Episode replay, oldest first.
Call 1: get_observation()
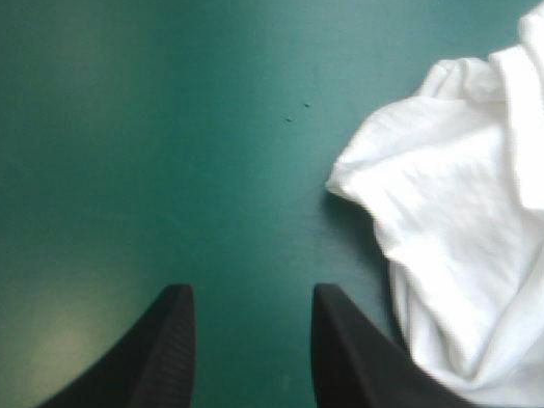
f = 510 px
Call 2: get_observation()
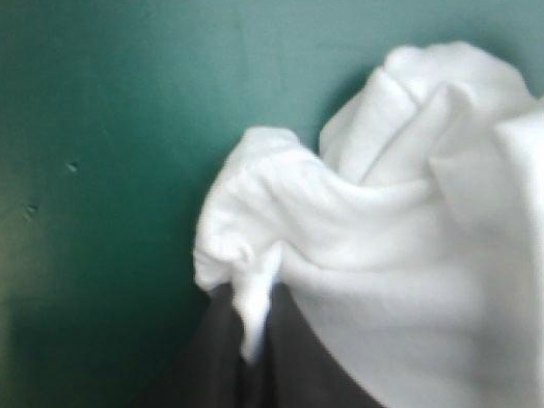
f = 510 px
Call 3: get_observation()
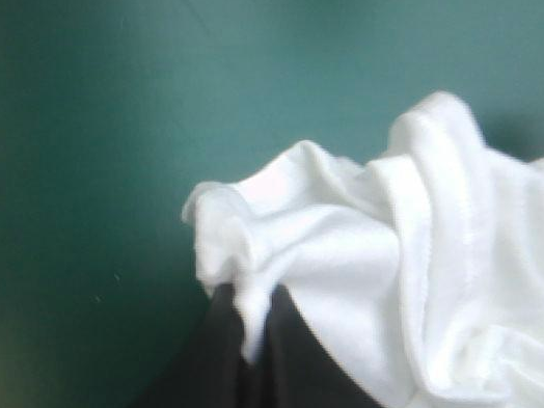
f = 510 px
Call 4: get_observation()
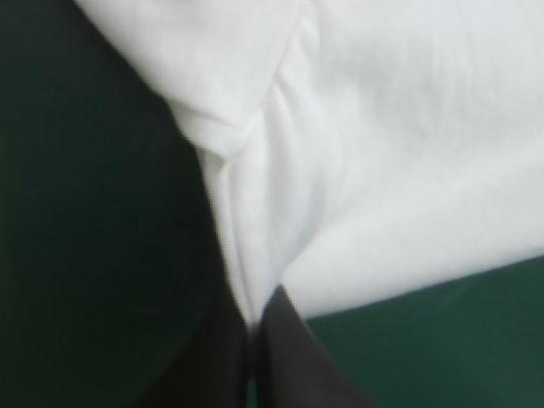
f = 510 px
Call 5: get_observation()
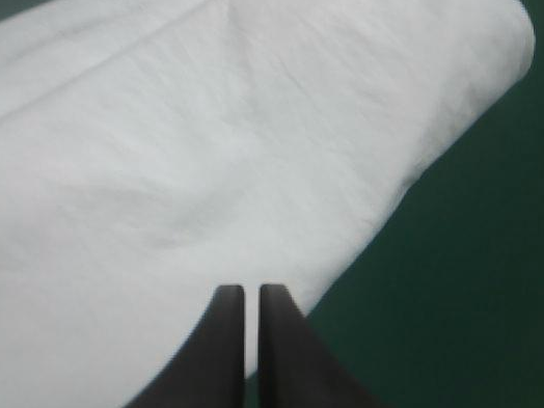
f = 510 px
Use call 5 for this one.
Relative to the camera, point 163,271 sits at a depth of 0.214 m.
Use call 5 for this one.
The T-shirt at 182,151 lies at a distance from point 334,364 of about 0.155 m.
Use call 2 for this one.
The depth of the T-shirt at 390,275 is 0.120 m.
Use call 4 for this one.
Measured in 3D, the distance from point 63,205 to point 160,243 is 0.027 m.
